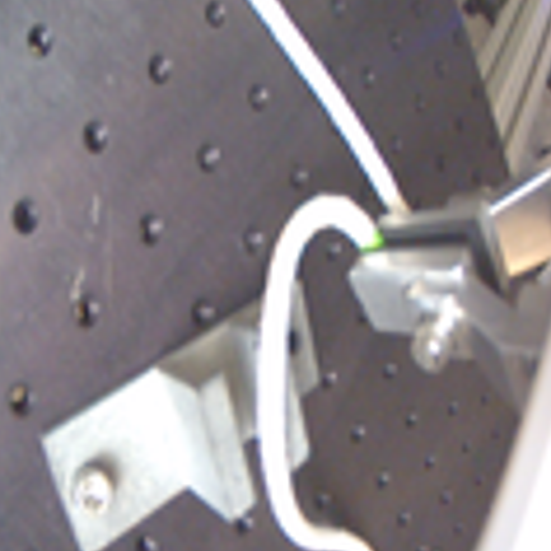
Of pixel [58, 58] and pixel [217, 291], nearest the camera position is pixel [58, 58].
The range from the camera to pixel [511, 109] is 12.0 in.
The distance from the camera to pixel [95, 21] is 4.7 in.
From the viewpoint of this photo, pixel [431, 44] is 8.4 in away.
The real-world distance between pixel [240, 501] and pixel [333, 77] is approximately 4.5 in.
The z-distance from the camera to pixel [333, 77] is 6.8 in.
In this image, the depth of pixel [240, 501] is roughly 4.6 in.
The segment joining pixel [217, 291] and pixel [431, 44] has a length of 5.6 in.
